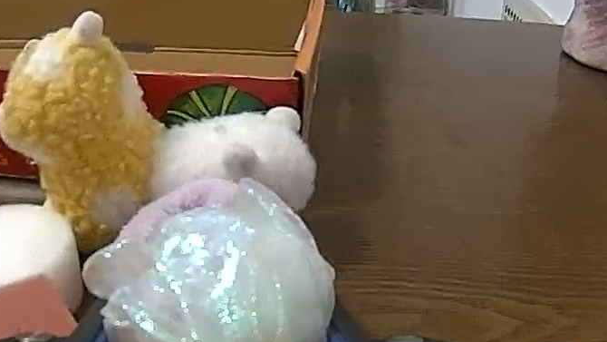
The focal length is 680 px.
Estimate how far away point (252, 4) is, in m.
0.52
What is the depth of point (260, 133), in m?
0.28
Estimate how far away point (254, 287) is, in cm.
11.6
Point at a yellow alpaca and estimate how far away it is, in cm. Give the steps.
Position in the image: (70, 112)
Opposite edges: (35, 162), (142, 100)
Apparent size = √((142 − 35)² + (162 − 100)²) = 124 px
Actual size ≈ 5.1 cm
Distance from the camera = focal length × actual size ÷ apparent size = 680 × 5.1 ÷ 124 = 28.0 cm
